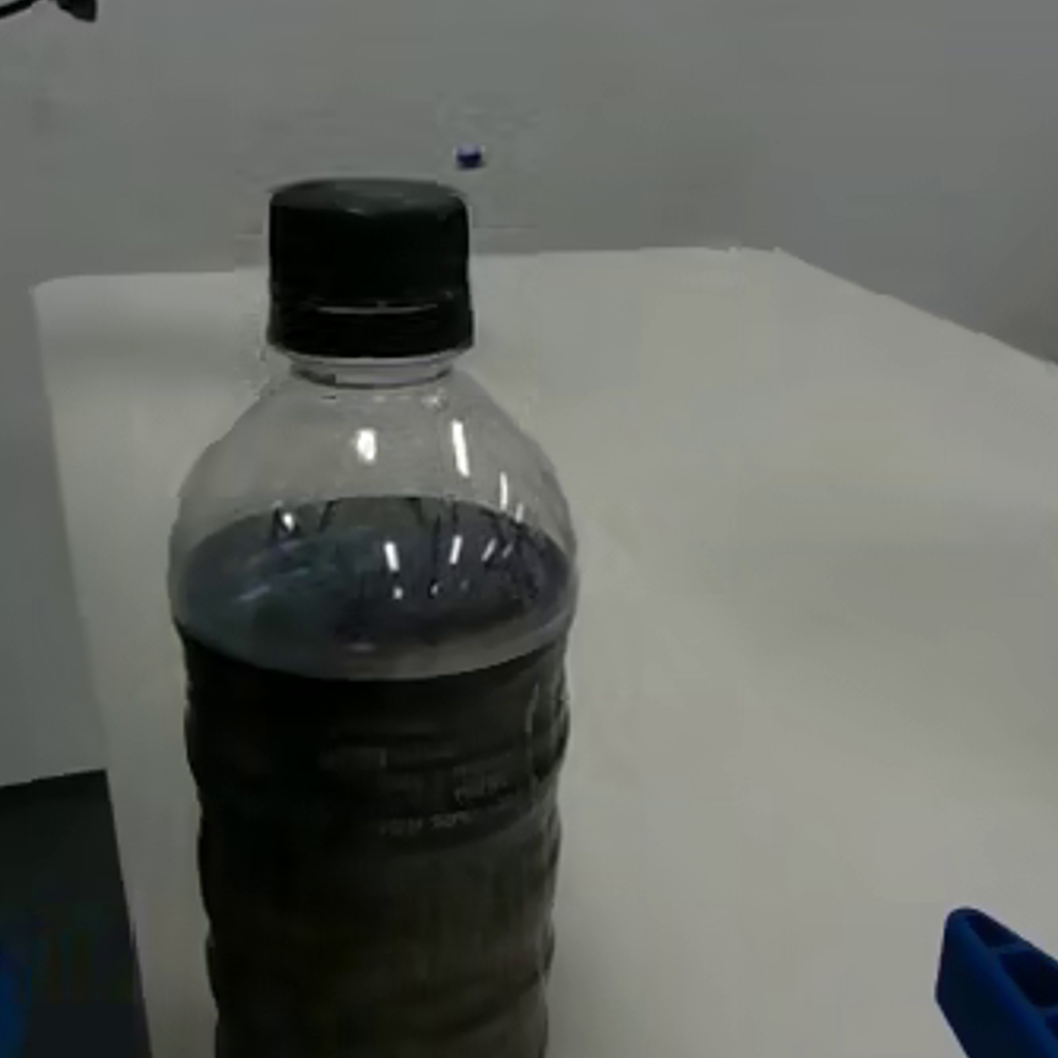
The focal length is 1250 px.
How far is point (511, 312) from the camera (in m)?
0.84
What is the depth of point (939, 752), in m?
0.39
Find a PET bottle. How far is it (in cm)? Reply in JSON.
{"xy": [378, 726], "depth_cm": 18.6}
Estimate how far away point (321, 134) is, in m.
1.38
